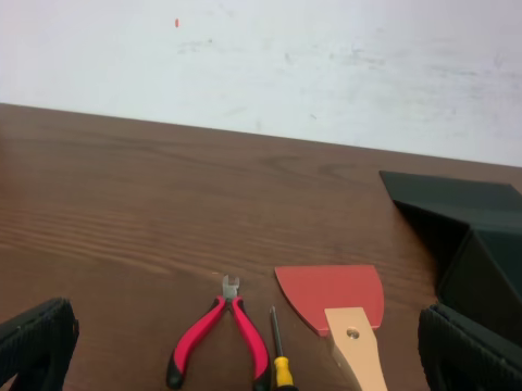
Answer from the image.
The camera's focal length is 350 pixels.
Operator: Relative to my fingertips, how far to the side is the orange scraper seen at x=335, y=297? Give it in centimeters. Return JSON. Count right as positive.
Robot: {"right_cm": 7.4}
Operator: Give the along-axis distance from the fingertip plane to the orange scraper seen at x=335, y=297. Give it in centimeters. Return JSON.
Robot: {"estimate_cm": 16.5}
